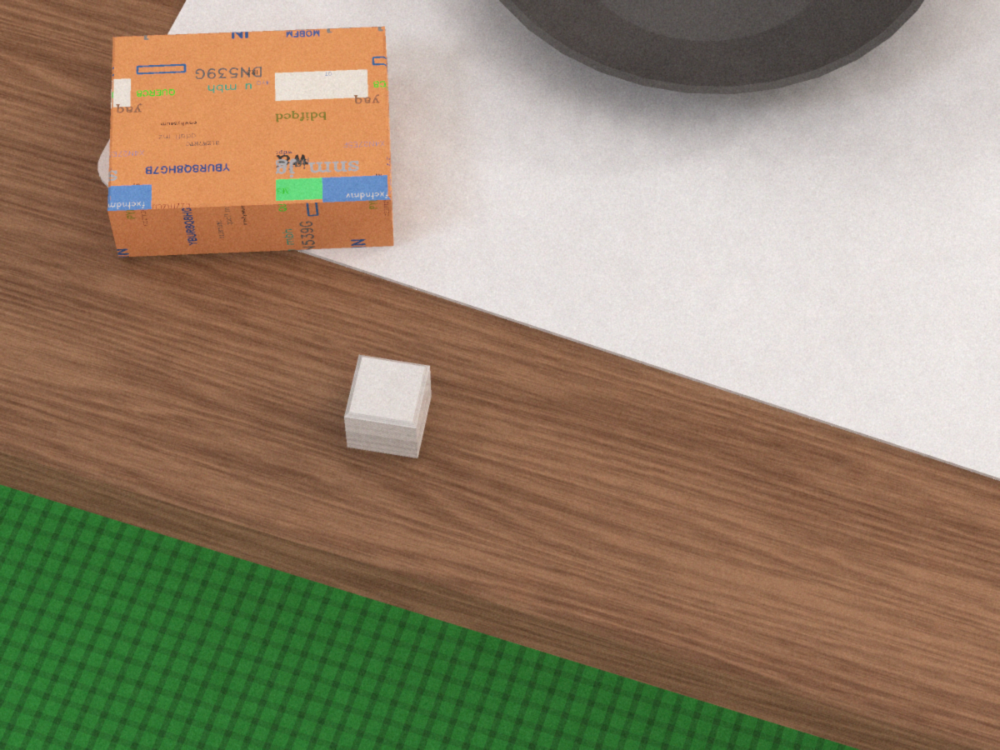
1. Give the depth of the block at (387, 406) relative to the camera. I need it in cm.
around 74.8 centimetres
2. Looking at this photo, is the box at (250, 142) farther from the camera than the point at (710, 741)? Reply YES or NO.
NO
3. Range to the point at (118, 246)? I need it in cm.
around 79.1 centimetres
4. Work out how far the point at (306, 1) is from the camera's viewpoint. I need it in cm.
around 84.7 centimetres
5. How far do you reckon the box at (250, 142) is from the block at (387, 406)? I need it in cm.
around 9.9 centimetres
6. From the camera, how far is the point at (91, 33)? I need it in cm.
around 84.2 centimetres
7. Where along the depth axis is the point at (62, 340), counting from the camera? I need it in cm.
around 78.4 centimetres
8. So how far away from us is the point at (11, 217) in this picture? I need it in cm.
around 80.6 centimetres
